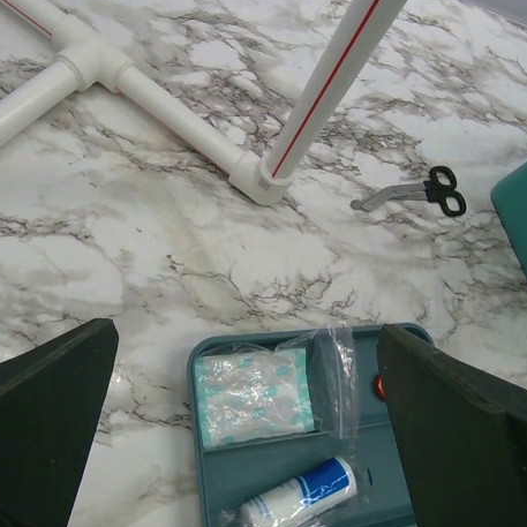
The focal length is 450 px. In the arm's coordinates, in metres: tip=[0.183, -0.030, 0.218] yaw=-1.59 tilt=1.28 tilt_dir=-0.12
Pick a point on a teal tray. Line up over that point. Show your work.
Teal tray: at (233, 472)
Where the gripper would land: (165, 407)
Error right in the image ≈ 0.052 m
Error up in the image ≈ -0.044 m
Image right, in the arm's axes = (cos(yaw), sin(yaw)) = (cos(-1.59), sin(-1.59)) = (-0.019, -1.000)
Image up, in the arm's axes = (-sin(yaw), cos(yaw)) = (1.000, -0.019)
Move = error right * image right + error up * image up = 0.052 * (-0.019, -1.000) + (-0.044) * (1.000, -0.019) = (-0.045, -0.051) m
Target = tip + move = (0.183, -0.030) + (-0.045, -0.051) = (0.138, -0.081) m
Length of the move = sqrt((-0.045)^2 + (-0.051)^2) = 0.068 m
Already lined up (within 0.02 m)? 0.068 >= 0.02, so no
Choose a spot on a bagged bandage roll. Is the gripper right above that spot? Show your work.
Bagged bandage roll: at (272, 514)
Where the gripper would land: (165, 407)
Error right in the image ≈ 0.073 m
Error up in the image ≈ -0.071 m
Image right, in the arm's axes = (cos(yaw), sin(yaw)) = (cos(-1.59), sin(-1.59)) = (-0.019, -1.000)
Image up, in the arm's axes = (-sin(yaw), cos(yaw)) = (1.000, -0.019)
Move = error right * image right + error up * image up = 0.073 * (-0.019, -1.000) + (-0.071) * (1.000, -0.019) = (-0.072, -0.072) m
Target = tip + move = (0.183, -0.030) + (-0.072, -0.072) = (0.111, -0.102) m
Length of the move = sqrt((-0.072)^2 + (-0.072)^2) = 0.102 m
Lined up (within 0.02 m)? 0.102 >= 0.02, so no
